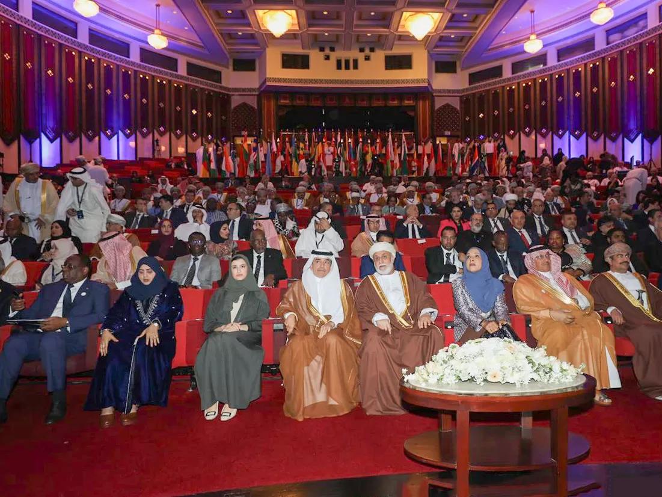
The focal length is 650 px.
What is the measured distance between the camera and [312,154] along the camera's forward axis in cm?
1829

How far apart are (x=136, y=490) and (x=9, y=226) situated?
4.80m

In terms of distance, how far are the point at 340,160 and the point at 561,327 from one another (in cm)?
1391

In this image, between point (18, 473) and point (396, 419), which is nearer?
point (18, 473)

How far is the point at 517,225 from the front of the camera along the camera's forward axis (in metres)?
7.97

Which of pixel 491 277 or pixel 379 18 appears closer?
pixel 491 277

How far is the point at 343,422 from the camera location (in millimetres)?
4392

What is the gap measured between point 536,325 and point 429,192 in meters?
8.29

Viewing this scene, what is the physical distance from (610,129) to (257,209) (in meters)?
13.6

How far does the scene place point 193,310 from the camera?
5.46 metres

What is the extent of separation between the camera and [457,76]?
24.5m

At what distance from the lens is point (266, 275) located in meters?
6.38

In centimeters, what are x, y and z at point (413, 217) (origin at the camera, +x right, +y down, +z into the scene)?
(111, -42, 863)

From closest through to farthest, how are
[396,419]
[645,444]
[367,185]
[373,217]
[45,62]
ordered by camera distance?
1. [645,444]
2. [396,419]
3. [373,217]
4. [367,185]
5. [45,62]

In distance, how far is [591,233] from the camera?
817 cm

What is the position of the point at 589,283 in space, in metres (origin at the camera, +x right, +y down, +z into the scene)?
(2.29, 0.31, 5.61)

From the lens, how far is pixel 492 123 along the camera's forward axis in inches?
930

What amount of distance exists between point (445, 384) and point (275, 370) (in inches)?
106

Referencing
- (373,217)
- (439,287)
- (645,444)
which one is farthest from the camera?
(373,217)

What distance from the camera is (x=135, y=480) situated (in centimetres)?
341

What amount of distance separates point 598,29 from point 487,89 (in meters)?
5.00

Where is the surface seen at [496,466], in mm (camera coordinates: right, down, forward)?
(762, 998, 2927)

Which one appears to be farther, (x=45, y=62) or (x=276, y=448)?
(x=45, y=62)
